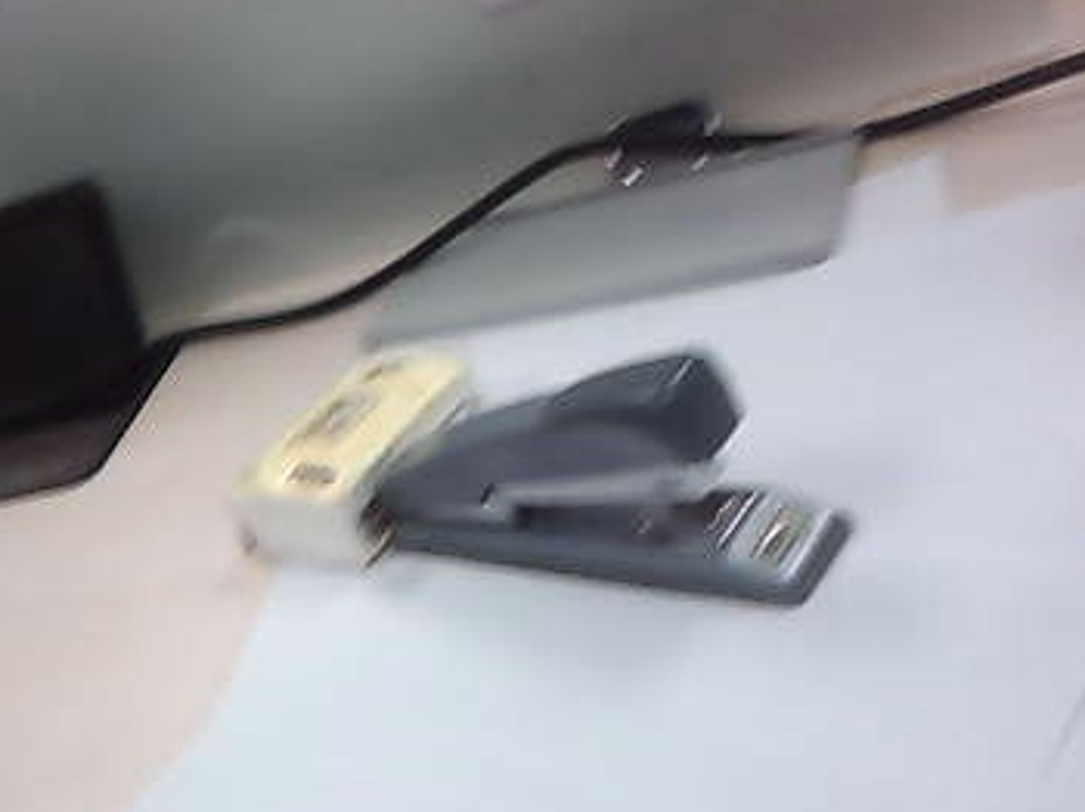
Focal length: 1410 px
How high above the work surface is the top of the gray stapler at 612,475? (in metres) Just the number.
0.055
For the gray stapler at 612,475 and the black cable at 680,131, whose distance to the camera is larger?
black cable
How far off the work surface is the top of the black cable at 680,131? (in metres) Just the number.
0.019
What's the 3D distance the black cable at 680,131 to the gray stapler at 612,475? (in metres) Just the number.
0.263
